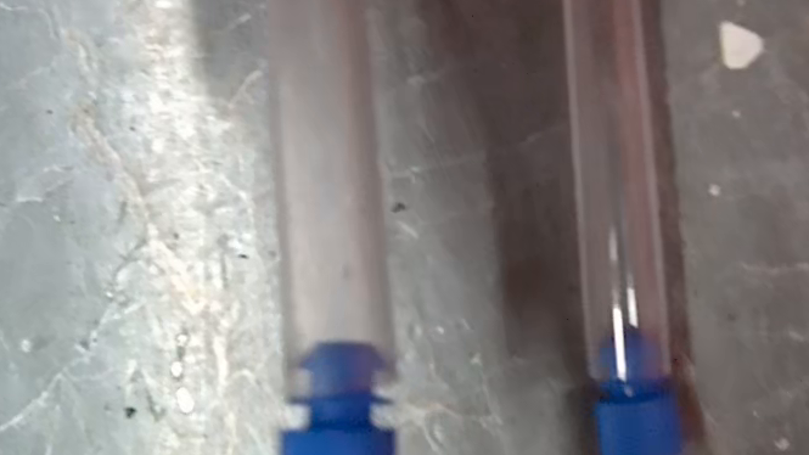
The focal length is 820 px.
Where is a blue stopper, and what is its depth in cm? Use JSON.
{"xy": [335, 454], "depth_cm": 10.5}
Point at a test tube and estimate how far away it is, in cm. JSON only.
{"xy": [610, 104], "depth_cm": 16.6}
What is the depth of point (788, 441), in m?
0.158
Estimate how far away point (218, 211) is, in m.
0.166
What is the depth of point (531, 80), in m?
0.167
